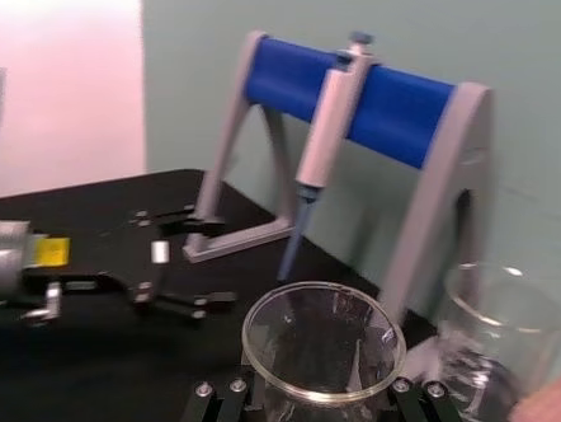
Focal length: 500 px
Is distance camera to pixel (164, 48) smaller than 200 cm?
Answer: yes
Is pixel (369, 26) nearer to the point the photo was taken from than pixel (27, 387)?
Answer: no
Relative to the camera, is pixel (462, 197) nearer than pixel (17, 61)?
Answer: yes
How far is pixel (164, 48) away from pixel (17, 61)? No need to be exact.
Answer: around 27 cm
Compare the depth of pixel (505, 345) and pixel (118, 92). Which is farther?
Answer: pixel (118, 92)
